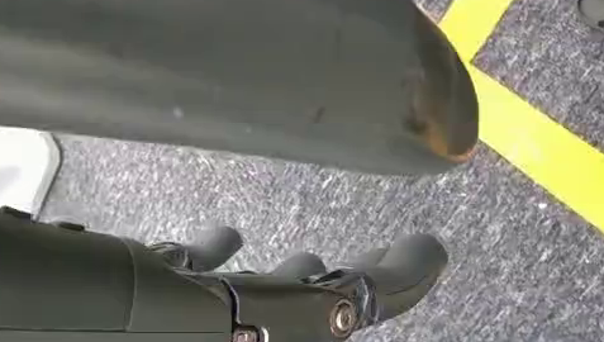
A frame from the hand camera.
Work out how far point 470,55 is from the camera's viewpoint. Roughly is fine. I'd estimate 63 cm.
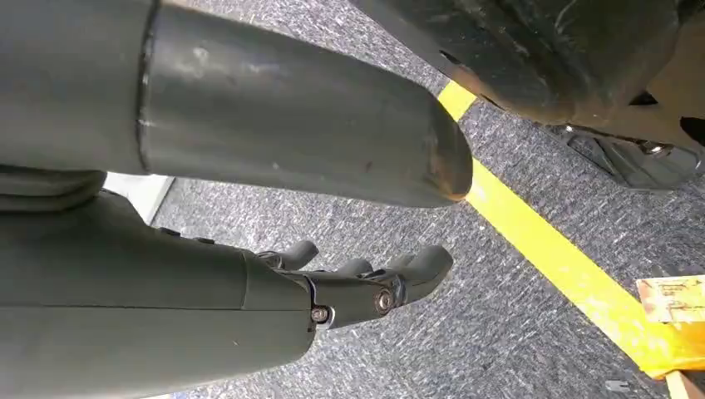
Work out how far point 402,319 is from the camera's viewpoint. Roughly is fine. I'd estimate 70 cm.
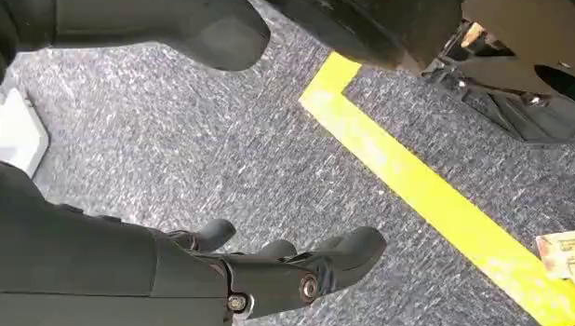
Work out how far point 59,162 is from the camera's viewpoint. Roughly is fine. I'd estimate 116 cm.
